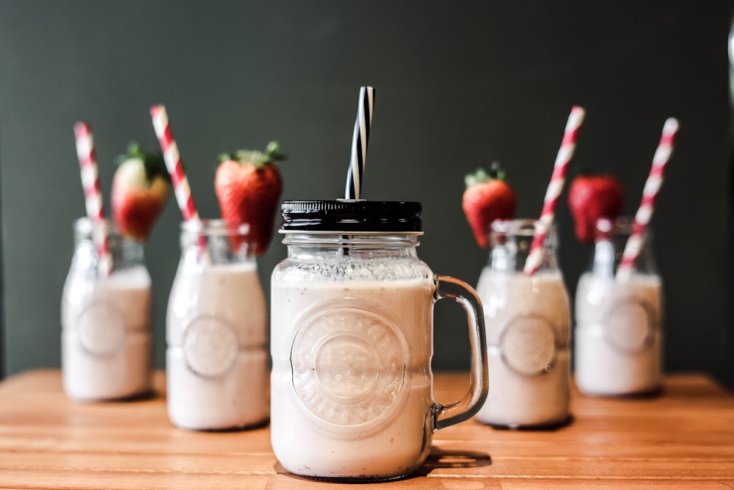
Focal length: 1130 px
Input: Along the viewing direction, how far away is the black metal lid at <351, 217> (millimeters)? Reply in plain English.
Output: The distance between the lens and the black metal lid at <351, 217> is 576 millimeters.
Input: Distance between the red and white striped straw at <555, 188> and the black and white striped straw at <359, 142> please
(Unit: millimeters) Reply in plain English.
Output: The 3D distance between the red and white striped straw at <555, 188> and the black and white striped straw at <359, 142> comes to 168 millimeters.
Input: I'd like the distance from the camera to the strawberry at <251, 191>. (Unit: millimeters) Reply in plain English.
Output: Measured from the camera, the strawberry at <251, 191> is 694 millimeters away.
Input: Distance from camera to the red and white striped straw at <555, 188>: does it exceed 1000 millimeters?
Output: no
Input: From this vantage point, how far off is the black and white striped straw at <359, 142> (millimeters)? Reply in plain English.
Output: Seen from the camera, the black and white striped straw at <359, 142> lies at a depth of 604 millimeters.
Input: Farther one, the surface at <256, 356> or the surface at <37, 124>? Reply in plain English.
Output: Given the surface at <256, 356> and the surface at <37, 124>, the farther one from the lens is the surface at <37, 124>.
